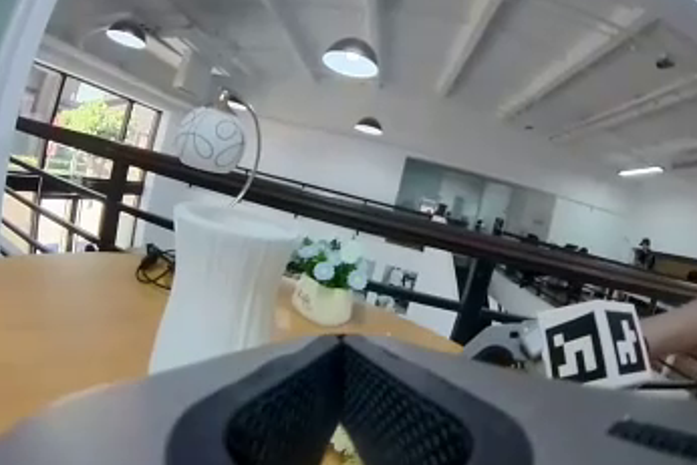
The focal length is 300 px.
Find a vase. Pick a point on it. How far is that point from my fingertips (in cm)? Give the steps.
Where the fingertips would meet: pixel (353, 329), depth ≈ 11.0 cm
Vase: pixel (224, 282), depth ≈ 15.7 cm
Ahead = object depth - fingertip depth = 15.7 - 11.0 = 4.7 cm
Right of the fingertips ≈ -6.7 cm
Down from the fingertips ≈ -0.3 cm
Total distance = √(ahead² + right² + down²) = √(4.7² + (-6.7)² + (-0.3)²) = 8.2 cm
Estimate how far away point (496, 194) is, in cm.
561.7
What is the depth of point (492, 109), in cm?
534.2
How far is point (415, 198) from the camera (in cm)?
592.5
